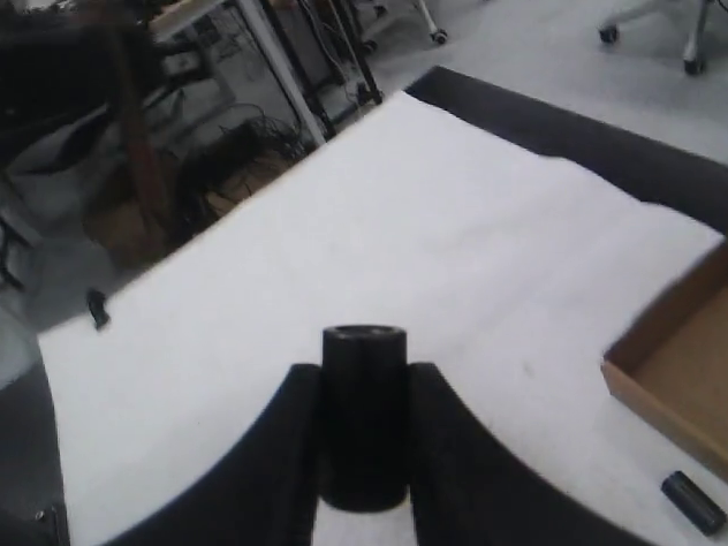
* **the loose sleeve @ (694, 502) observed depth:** 34.3 cm
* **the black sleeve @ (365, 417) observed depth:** 10.7 cm
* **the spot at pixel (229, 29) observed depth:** 314.8 cm
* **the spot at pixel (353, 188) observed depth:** 71.0 cm
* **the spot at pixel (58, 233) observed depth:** 257.3 cm
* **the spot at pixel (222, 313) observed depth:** 64.9 cm
